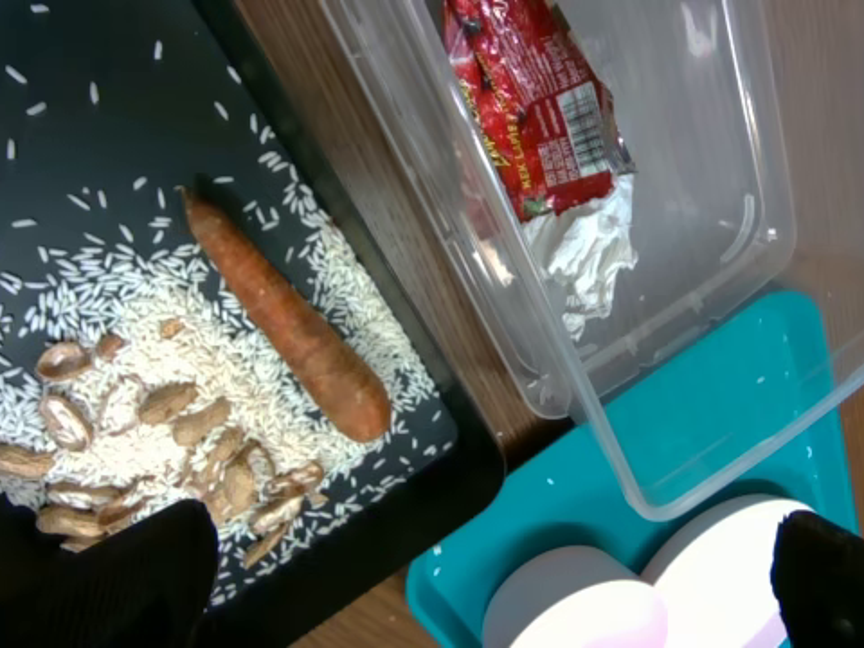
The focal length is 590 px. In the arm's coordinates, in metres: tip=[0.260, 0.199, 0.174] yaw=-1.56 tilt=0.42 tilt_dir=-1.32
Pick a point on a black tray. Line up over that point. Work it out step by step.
Black tray: pixel (27, 108)
Going straight down, the gripper lands at: (328, 266)
Offset right in the picture ≈ -0.094 m
Offset up in the picture ≈ 0.063 m
Picture right, in the arm's axes = (cos(yaw), sin(yaw)) = (cos(-1.56), sin(-1.56)) = (0.011, -1.000)
Picture up, in the arm's axes = (-sin(yaw), cos(yaw)) = (1.000, 0.011)
Move = offset right × picture right + offset up × picture up = -0.094 × (0.011, -1.000) + 0.063 × (1.000, 0.011) = (0.062, 0.095) m
Target = tip + move = (0.260, 0.199) + (0.062, 0.095) = (0.322, 0.294) m
Distance to move = √(0.062² + 0.095²) = 0.113 m
Lined up to begin with (within 0.02 m)? 0.113 ≥ 0.02, so no
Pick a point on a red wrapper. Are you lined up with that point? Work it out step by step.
Red wrapper: pixel (531, 92)
Going straight down, the gripper lands at: (328, 266)
Offset right in the picture ≈ 0.075 m
Offset up in the picture ≈ 0.070 m
Picture right, in the arm's axes = (cos(yaw), sin(yaw)) = (cos(-1.56), sin(-1.56)) = (0.011, -1.000)
Picture up, in the arm's axes = (-sin(yaw), cos(yaw)) = (1.000, 0.011)
Move = offset right × picture right + offset up × picture up = 0.075 × (0.011, -1.000) + 0.070 × (1.000, 0.011) = (0.071, -0.074) m
Target = tip + move = (0.260, 0.199) + (0.071, -0.074) = (0.331, 0.125) m
Distance to move = √(0.071² + (-0.074)²) = 0.103 m
Lined up (within 0.02 m)? 0.103 ≥ 0.02, so no
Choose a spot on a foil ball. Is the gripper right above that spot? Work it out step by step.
Foil ball: pixel (589, 252)
Going straight down, the gripper lands at: (328, 266)
Offset right in the picture ≈ 0.103 m
Offset up in the picture ≈ 0.006 m
Picture right, in the arm's axes = (cos(yaw), sin(yaw)) = (cos(-1.56), sin(-1.56)) = (0.011, -1.000)
Picture up, in the arm's axes = (-sin(yaw), cos(yaw)) = (1.000, 0.011)
Move = offset right × picture right + offset up × picture up = 0.103 × (0.011, -1.000) + 0.006 × (1.000, 0.011) = (0.007, -0.103) m
Target = tip + move = (0.260, 0.199) + (0.007, -0.103) = (0.267, 0.096) m
Distance to move = √(0.007² + (-0.103)²) = 0.103 m
Lined up (within 0.02 m)? 0.103 ≥ 0.02, so no
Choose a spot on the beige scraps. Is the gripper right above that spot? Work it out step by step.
Beige scraps: pixel (168, 402)
Going straight down, the gripper lands at: (328, 266)
Offset right in the picture ≈ -0.071 m
Offset up in the picture ≈ -0.050 m
Picture right, in the arm's axes = (cos(yaw), sin(yaw)) = (cos(-1.56), sin(-1.56)) = (0.011, -1.000)
Picture up, in the arm's axes = (-sin(yaw), cos(yaw)) = (1.000, 0.011)
Move = offset right × picture right + offset up × picture up = -0.071 × (0.011, -1.000) + (-0.050) × (1.000, 0.011) = (-0.051, 0.070) m
Target = tip + move = (0.260, 0.199) + (-0.051, 0.070) = (0.209, 0.269) m
Distance to move = √((-0.051)² + 0.070²) = 0.087 m
Lined up (within 0.02 m)? 0.087 ≥ 0.02, so no
